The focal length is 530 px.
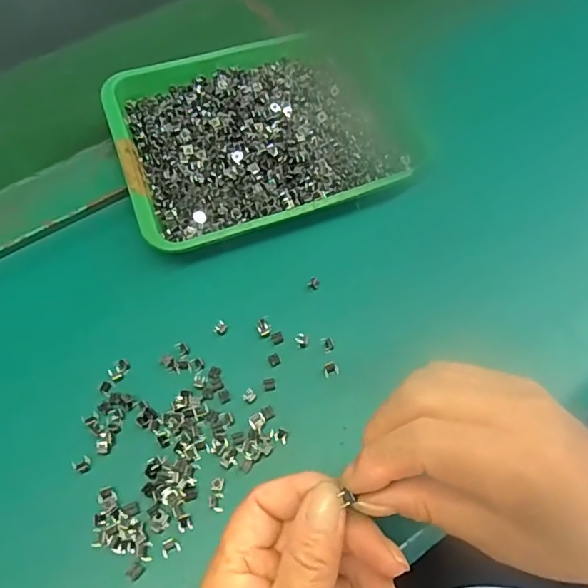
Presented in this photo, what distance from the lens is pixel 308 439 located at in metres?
0.30

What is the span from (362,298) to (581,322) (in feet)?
0.45

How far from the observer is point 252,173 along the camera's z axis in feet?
1.19

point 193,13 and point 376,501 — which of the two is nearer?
point 376,501

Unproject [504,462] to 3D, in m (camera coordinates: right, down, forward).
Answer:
(0.072, 0.057, 0.178)

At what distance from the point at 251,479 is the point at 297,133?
234mm

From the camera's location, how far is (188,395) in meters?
0.30

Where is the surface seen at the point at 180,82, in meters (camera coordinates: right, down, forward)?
(-0.090, -0.168, 0.417)

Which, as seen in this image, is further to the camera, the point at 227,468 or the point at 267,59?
the point at 267,59

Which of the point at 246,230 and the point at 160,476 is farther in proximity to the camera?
the point at 246,230

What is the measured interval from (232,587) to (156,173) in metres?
0.27

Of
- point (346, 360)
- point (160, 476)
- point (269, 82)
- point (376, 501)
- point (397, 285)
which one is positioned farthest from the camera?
point (269, 82)

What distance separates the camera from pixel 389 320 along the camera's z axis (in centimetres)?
34.1

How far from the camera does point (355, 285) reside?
0.35 meters

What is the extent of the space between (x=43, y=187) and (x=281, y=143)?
180 millimetres

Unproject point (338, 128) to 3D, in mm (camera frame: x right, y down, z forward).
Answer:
(33, -121, 383)

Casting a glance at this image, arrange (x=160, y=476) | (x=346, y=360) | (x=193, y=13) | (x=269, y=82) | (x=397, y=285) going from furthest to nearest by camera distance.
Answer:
(x=193, y=13), (x=269, y=82), (x=397, y=285), (x=346, y=360), (x=160, y=476)

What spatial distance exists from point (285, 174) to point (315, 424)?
168mm

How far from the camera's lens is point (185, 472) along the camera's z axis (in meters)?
0.28

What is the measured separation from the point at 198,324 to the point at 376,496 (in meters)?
0.17

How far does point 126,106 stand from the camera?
0.41 meters

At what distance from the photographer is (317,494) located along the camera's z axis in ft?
0.70

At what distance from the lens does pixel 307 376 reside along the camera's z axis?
1.028 feet
